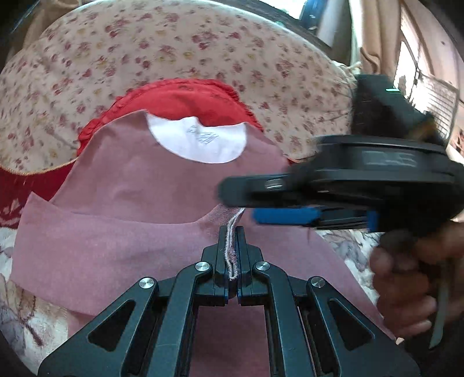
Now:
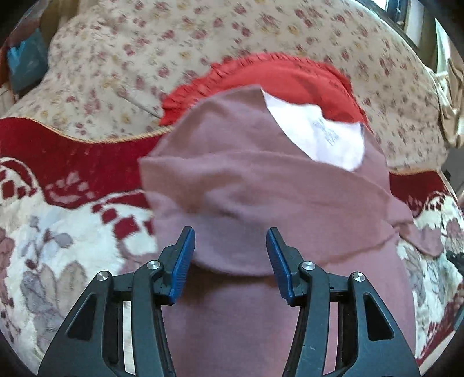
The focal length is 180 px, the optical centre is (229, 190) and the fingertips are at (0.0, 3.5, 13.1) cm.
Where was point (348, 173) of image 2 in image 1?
[225, 164]
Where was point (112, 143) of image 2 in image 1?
[41, 173]
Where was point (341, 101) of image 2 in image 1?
[221, 109]
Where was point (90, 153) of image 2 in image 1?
[26, 184]
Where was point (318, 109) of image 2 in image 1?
[193, 119]
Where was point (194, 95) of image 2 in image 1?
[99, 126]
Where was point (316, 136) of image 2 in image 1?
[190, 140]
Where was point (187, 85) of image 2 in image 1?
[96, 119]
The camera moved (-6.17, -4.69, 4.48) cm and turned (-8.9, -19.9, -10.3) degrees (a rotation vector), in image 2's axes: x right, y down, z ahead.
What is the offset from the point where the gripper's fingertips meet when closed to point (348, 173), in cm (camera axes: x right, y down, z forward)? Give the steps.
Same point in image 1: (225, 164)
Lens distortion: too large to triangulate
Estimated depth: about 19.5 cm
Right of the camera: about 15.4 cm
Down from the camera: about -2.2 cm
From the fingertips = (right, down, depth) - fingertips = (15.4, -2.2, 19.5) - (0.0, 3.5, 13.1) = (15.4, -5.7, 6.4) cm
Is that point where the fingertips would close? no
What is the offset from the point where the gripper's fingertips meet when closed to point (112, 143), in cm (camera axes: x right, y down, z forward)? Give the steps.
Same point in image 1: (41, 173)
Lens distortion: too large to triangulate
Estimated depth: about 24.1 cm
Right of the camera: about -19.2 cm
Down from the camera: about -7.6 cm
From the fingertips = (right, down, depth) - fingertips = (-19.2, -7.6, 24.1) - (0.0, 3.5, 13.1) = (-19.2, -11.1, 11.0) cm
Is that point where the fingertips would close? no
